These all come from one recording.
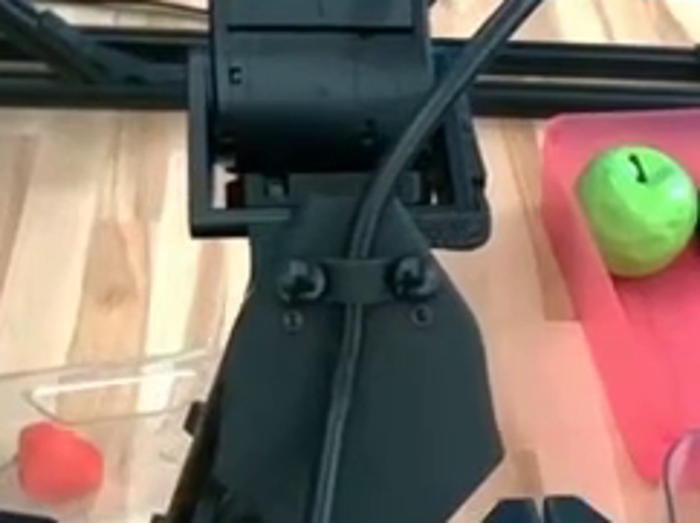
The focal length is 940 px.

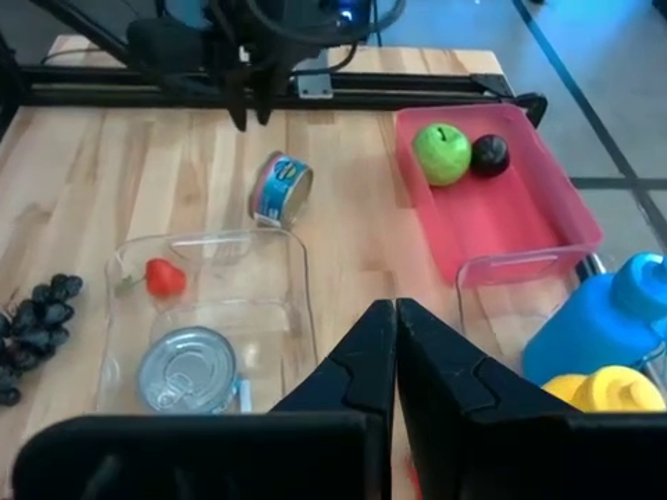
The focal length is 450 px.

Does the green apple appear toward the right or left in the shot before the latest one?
right
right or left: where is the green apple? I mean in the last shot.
right
